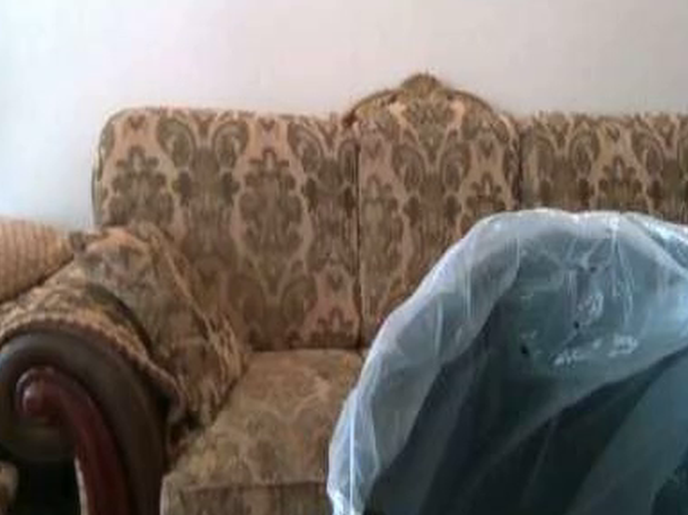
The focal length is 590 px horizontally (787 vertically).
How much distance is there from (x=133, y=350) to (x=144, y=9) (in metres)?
1.098

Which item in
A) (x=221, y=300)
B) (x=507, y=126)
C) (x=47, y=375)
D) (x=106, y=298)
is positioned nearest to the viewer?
(x=47, y=375)

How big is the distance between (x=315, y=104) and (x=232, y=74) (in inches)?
11.58

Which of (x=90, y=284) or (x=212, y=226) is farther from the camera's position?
(x=212, y=226)

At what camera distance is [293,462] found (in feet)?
3.794

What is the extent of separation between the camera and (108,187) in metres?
1.637

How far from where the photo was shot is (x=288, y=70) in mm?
2051

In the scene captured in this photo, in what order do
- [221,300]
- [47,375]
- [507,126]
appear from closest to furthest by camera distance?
[47,375] → [221,300] → [507,126]

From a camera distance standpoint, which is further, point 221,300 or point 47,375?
point 221,300

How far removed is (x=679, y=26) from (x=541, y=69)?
0.575 m

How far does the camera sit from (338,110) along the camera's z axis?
2.103 meters

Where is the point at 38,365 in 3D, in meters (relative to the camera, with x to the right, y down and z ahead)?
(-0.574, 0.151, 1.049)

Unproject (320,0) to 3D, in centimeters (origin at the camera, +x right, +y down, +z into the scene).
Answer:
(-8.6, -65.4, 205.7)

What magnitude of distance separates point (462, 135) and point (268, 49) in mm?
689

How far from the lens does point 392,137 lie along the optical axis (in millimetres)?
1865

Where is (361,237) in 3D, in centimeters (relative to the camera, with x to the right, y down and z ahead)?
(5.1, -4.4, 182.1)

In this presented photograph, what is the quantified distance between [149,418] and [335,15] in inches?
52.17

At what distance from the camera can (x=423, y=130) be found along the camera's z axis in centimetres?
188.3

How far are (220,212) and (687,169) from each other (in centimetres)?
154.4

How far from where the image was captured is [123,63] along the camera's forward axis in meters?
1.921

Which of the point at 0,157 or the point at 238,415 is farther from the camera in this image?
the point at 0,157

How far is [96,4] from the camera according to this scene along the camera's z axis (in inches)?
74.27

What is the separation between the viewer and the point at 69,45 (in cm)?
187.8
